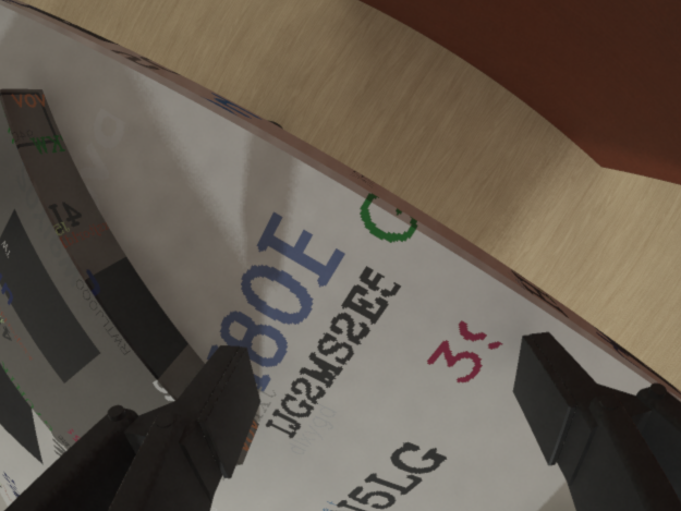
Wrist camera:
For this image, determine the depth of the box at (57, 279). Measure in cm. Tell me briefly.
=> The box at (57, 279) sits about 9.7 centimeters away.
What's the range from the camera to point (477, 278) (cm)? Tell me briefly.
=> The camera is 10.3 centimeters from point (477, 278).
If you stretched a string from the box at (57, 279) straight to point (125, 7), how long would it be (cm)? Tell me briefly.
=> Roughly 108.4 centimeters.
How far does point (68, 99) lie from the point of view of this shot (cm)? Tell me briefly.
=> Close to 10.2 centimeters.
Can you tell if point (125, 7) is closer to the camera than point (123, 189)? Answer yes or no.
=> no
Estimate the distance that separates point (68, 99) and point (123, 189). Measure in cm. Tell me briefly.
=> approx 4.5 centimeters
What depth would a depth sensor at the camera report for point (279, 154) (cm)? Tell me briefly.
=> I'd say 9.9 centimeters.
